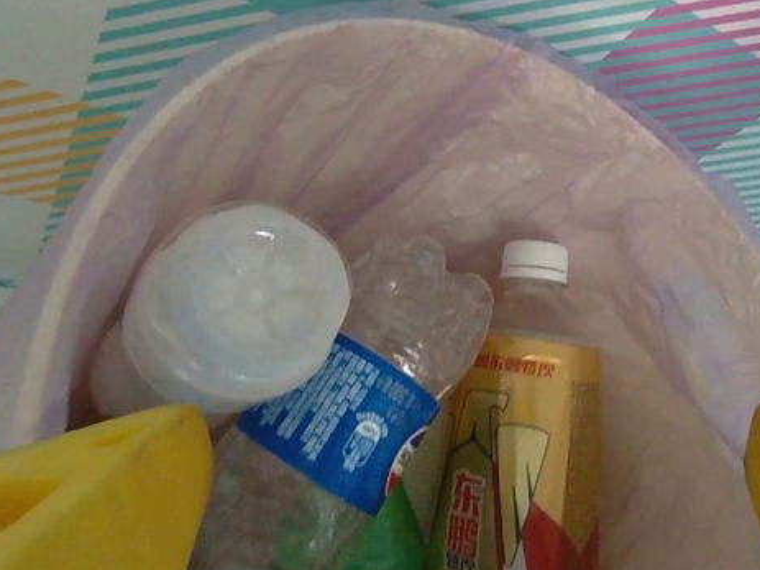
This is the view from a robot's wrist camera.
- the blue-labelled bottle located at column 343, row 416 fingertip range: 4.7 inches
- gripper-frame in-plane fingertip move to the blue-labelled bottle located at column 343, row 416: left by 1.6 inches and down by 3.0 inches
